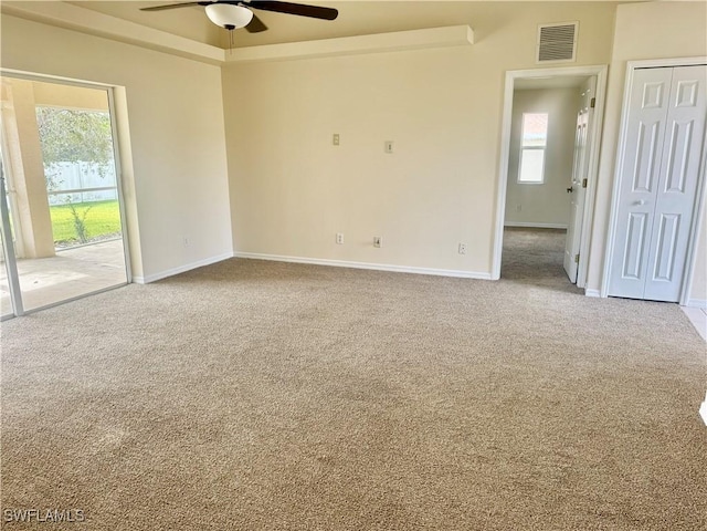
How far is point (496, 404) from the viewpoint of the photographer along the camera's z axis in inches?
105

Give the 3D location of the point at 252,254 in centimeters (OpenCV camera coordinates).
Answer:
(-139, -14, 649)

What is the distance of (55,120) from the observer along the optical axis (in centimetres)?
438

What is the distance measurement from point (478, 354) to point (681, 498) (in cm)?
151

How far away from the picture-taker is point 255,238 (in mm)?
6422

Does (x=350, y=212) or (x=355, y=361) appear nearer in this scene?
(x=355, y=361)

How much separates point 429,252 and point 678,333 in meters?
2.57

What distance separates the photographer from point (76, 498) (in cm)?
196

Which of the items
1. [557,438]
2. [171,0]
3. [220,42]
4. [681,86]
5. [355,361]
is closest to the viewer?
[557,438]

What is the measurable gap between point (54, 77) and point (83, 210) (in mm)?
1262

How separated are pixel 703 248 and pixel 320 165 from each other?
4.02 meters

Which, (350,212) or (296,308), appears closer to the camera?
(296,308)

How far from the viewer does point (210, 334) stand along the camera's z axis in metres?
3.73

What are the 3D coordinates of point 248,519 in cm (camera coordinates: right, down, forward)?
(-41, 100, 185)

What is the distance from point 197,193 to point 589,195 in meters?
4.44

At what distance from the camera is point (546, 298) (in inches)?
181

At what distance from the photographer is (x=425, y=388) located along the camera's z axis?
2859 mm

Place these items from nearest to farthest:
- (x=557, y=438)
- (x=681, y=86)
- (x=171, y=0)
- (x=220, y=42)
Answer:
(x=557, y=438), (x=681, y=86), (x=171, y=0), (x=220, y=42)

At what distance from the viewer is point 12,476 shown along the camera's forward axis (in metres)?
2.09

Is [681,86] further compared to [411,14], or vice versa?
[411,14]

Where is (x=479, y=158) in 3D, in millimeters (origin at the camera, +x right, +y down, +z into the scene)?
(1372, -1156, 5105)

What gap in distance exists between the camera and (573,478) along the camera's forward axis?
6.77ft

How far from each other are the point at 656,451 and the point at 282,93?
204 inches
